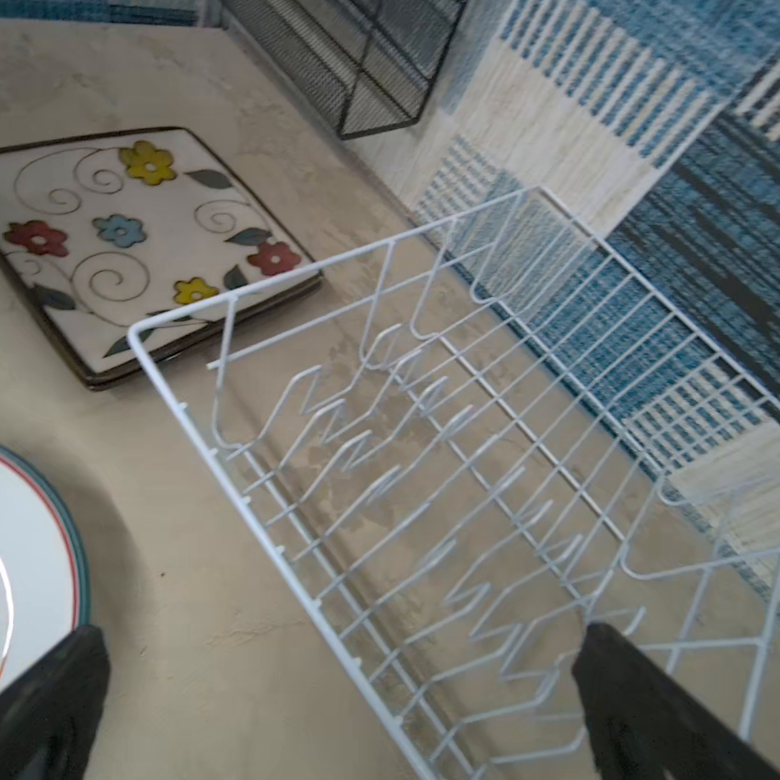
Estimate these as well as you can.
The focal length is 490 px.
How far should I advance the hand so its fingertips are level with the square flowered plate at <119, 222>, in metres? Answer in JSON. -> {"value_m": 0.341}
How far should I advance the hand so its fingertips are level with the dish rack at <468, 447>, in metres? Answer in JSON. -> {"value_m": 0.307}
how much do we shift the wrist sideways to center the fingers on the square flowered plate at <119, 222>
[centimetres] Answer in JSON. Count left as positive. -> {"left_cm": 18.5}
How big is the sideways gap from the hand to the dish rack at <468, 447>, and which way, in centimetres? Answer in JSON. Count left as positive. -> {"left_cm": -11.0}
